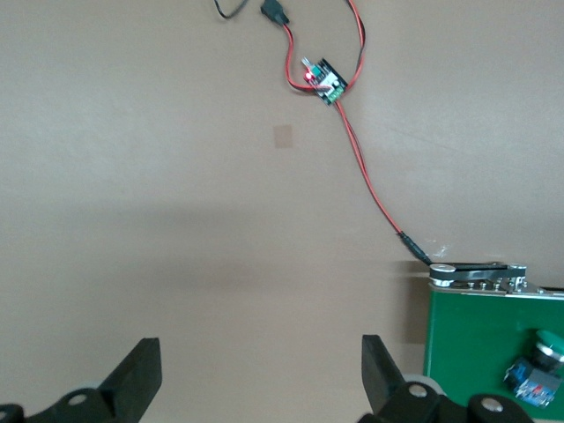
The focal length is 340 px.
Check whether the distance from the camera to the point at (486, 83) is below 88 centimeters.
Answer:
yes
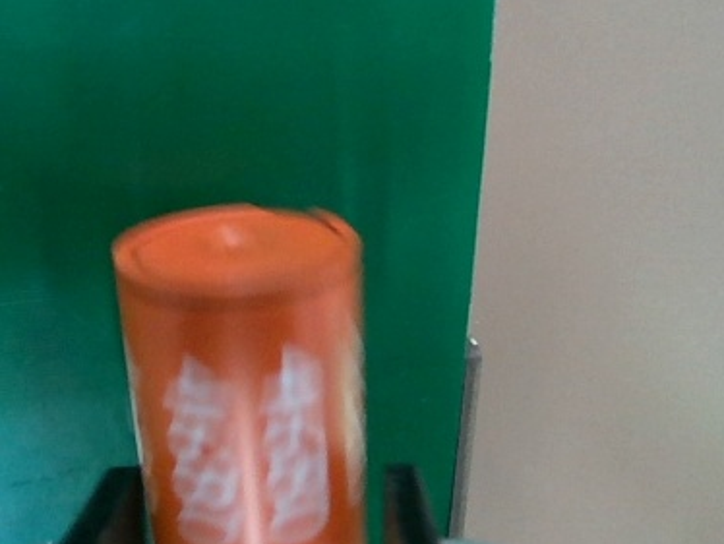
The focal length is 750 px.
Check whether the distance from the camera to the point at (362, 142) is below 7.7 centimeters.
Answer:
no
